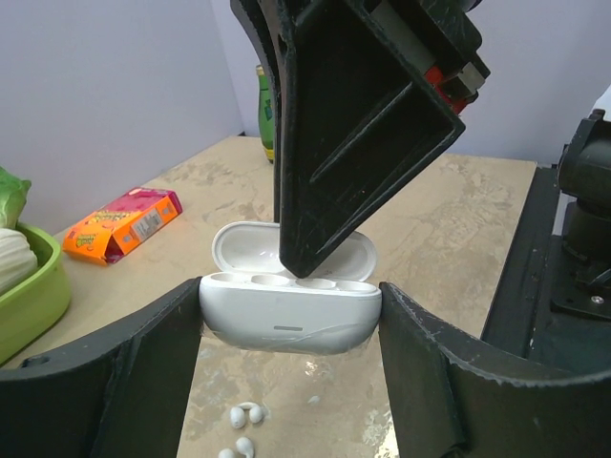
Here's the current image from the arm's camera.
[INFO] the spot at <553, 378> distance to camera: 6.0 cm
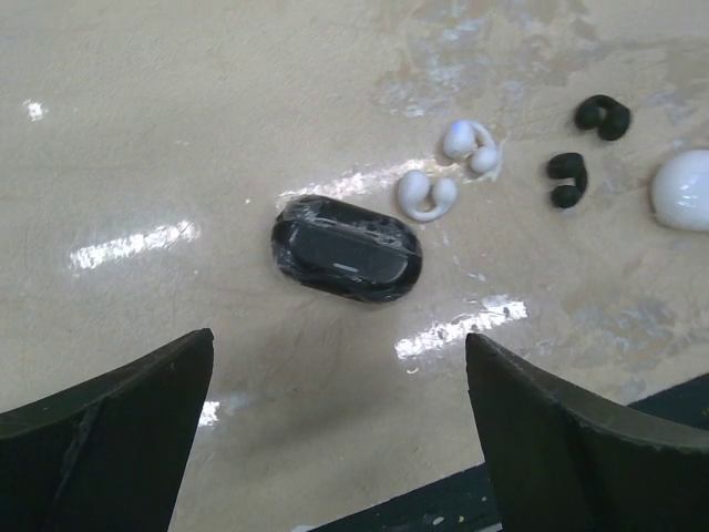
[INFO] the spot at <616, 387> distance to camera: 22.3 cm
